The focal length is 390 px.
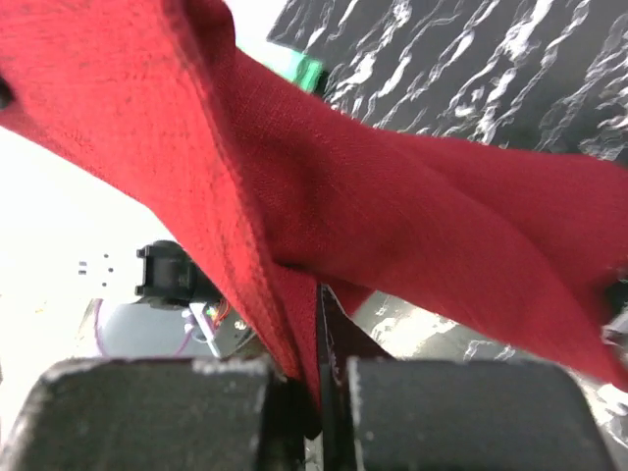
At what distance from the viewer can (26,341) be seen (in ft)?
3.290

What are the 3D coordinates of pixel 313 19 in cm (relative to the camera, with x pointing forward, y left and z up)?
(58.5, 0.7, 33.9)

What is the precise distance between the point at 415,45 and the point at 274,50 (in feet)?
0.715

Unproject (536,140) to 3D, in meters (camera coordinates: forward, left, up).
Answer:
(0.361, -0.207, 0.094)

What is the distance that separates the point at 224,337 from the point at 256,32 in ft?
1.713

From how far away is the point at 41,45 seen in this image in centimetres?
9.7

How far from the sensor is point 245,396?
0.035 meters

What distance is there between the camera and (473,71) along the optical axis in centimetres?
41.2

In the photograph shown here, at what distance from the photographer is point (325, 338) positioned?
0.089 metres

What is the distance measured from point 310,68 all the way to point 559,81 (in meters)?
0.315

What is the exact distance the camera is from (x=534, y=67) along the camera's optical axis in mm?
373

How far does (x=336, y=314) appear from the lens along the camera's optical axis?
105 millimetres

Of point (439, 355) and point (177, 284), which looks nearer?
point (439, 355)

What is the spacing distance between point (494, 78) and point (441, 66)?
66mm

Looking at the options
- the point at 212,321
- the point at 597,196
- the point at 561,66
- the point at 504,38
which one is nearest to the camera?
the point at 597,196

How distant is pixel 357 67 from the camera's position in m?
0.515

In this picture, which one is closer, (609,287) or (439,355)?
(609,287)

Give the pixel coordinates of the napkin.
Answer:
[373, 196]
